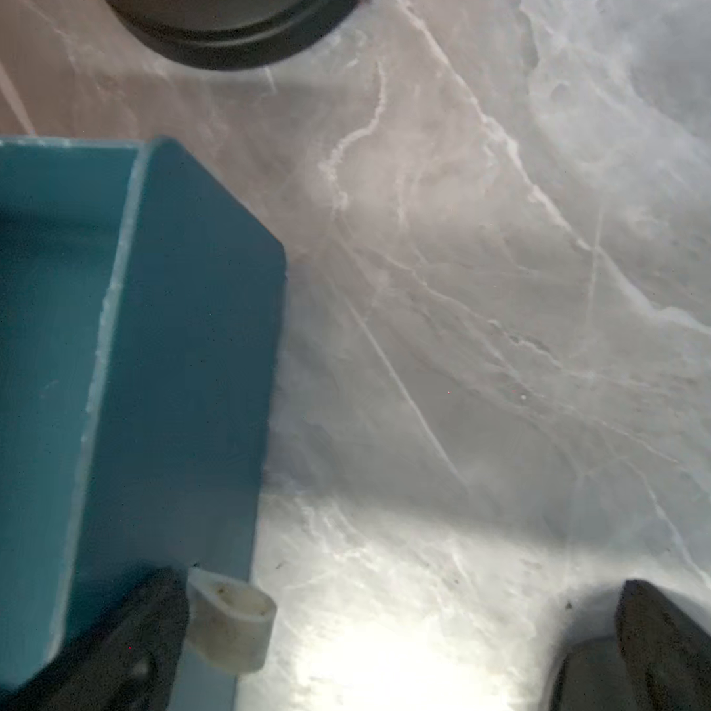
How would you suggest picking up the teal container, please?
Grip one side wall, keeping it level.
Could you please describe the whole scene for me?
A teal, open-topped container stands on the left of a grey marble-patterned surface with white veins, with a small off-white, loop-shaped piece near its lower end. Part of a round black object shows at the top, and dark gripper fingers reach in at the bottom corners. A bright patch of light falls on the surface near the bottom.
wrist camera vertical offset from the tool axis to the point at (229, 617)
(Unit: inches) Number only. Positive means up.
-0.3
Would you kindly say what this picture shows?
It shows a close view of a marble-patterned surface with a teal container, a small off-white piece, part of a round black object and the dark fingers of a gripper.
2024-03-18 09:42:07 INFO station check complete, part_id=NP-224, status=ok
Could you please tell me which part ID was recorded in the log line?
NP-224
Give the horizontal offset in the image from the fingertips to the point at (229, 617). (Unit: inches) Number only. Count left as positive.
1.6
